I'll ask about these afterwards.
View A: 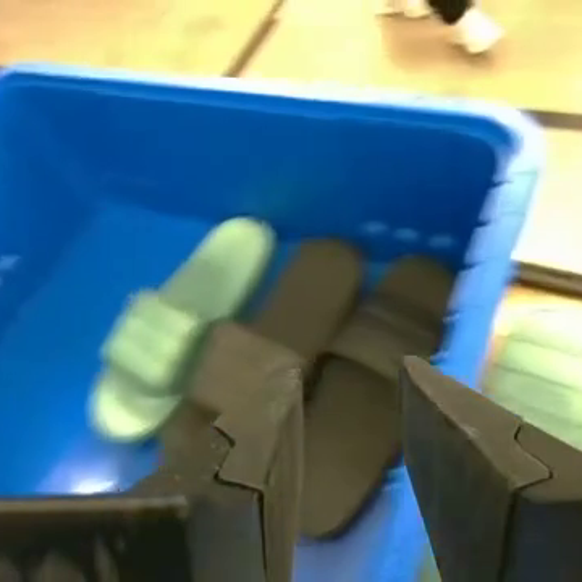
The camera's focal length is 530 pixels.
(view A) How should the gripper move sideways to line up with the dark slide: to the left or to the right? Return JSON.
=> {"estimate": "right"}
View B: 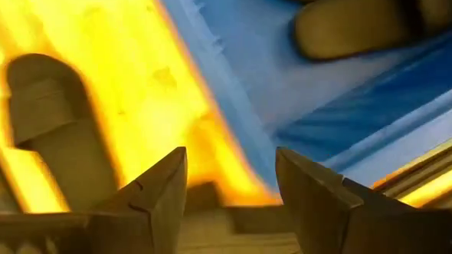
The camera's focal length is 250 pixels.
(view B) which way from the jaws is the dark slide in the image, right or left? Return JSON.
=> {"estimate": "left"}
